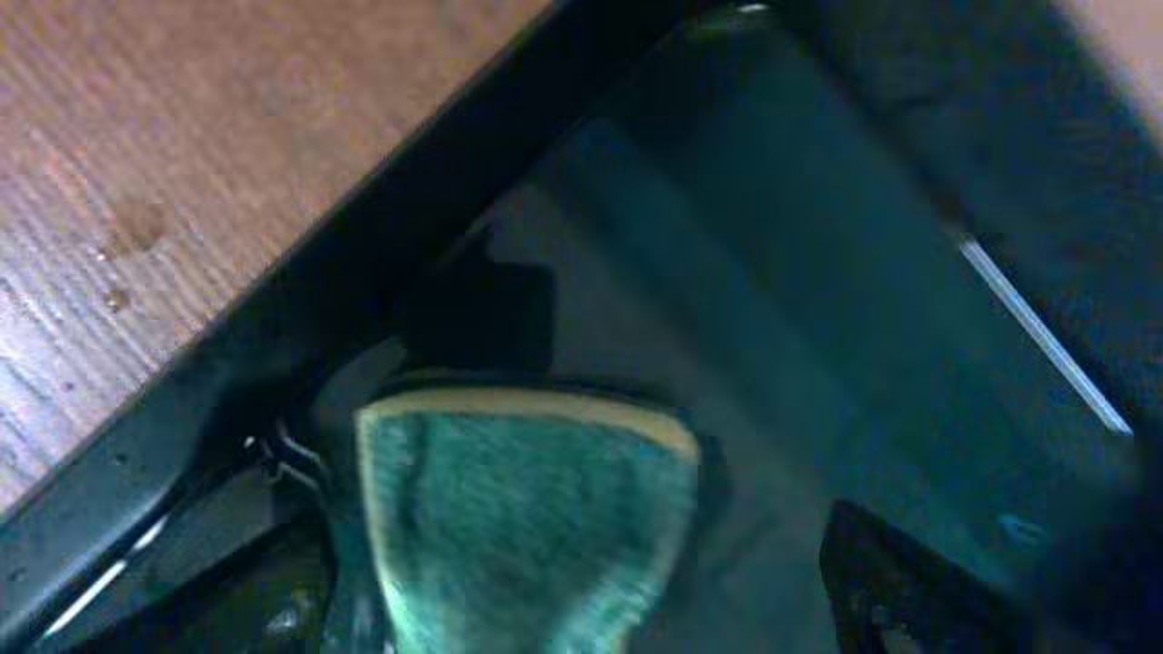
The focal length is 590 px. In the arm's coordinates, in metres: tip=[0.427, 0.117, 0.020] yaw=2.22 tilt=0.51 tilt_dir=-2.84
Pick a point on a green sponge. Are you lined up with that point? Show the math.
Green sponge: at (527, 518)
Spot straight below the gripper: (568, 523)
Gap right in the picture ~ -0.007 m
Gap up in the picture ~ 0.002 m
Picture right, in the arm's axes = (cos(yaw), sin(yaw)) = (cos(2.22), sin(2.22)) = (-0.605, 0.797)
Picture up, in the arm's axes = (-sin(yaw), cos(yaw)) = (-0.797, -0.605)
Move = gap right * picture right + gap up * picture up = -0.007 * (-0.605, 0.797) + 0.002 * (-0.797, -0.605) = (0.003, -0.007) m
Target = tip + move = (0.427, 0.117) + (0.003, -0.007) = (0.430, 0.110) m
Length of the move = sqrt(0.003**2 + (-0.007)**2) = 0.008 m
Lined up (within 0.02 m)? 0.008 < 0.02, so yes
